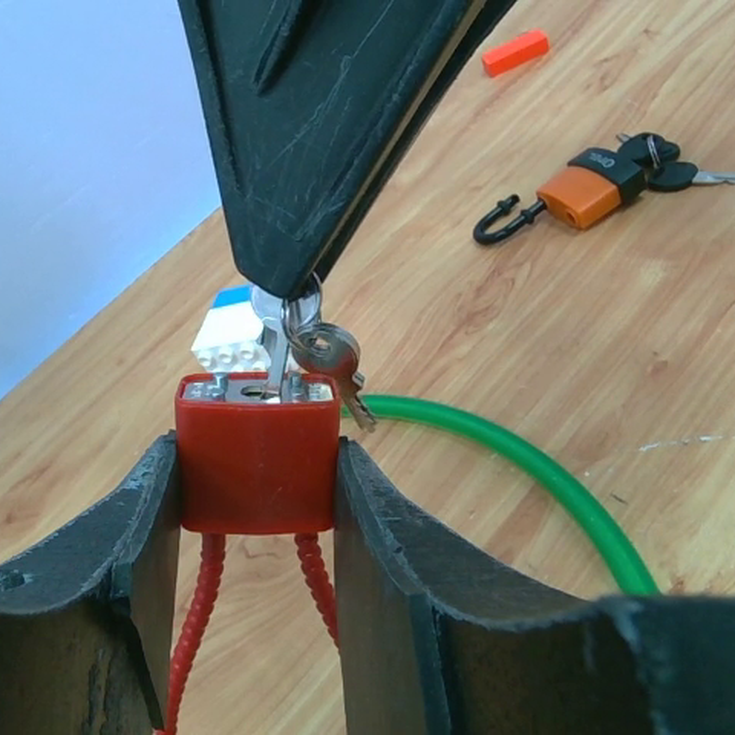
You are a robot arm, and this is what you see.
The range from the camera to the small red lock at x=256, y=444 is 130 millimetres.
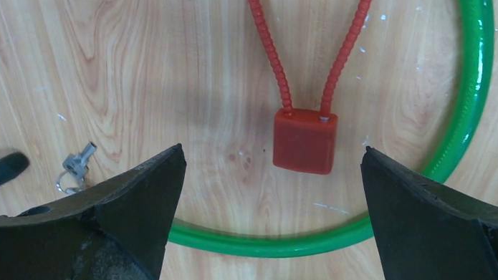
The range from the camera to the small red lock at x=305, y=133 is 163 millimetres.
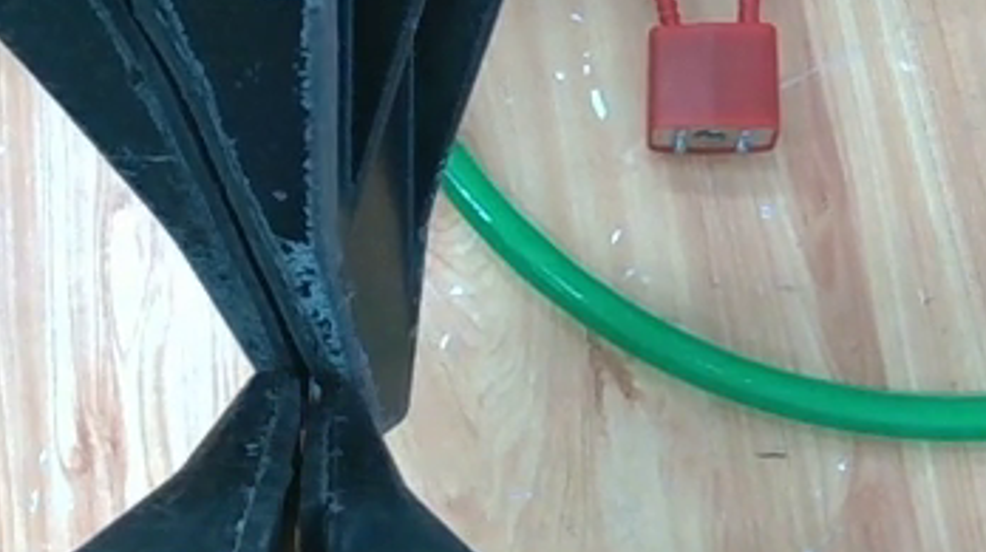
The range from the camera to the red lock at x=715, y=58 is 318 millimetres.
